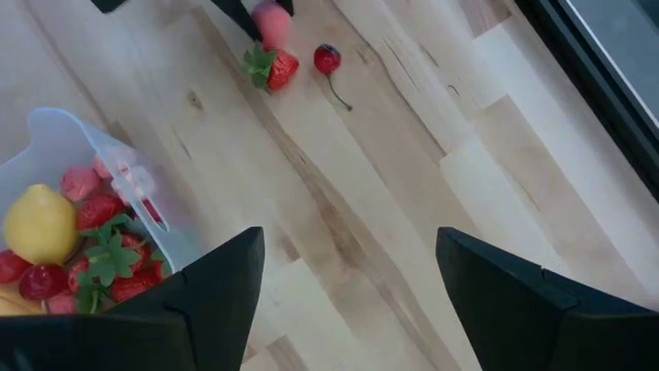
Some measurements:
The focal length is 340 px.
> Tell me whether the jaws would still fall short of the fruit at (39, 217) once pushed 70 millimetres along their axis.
Yes.
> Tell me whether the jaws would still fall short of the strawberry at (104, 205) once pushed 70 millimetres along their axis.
Yes.
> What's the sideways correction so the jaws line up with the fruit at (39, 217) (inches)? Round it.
8 inches to the left.
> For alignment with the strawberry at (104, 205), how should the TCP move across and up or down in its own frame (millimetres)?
169 millimetres to the left, 42 millimetres down.
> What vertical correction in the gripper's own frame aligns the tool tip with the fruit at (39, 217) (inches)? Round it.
2 inches down.
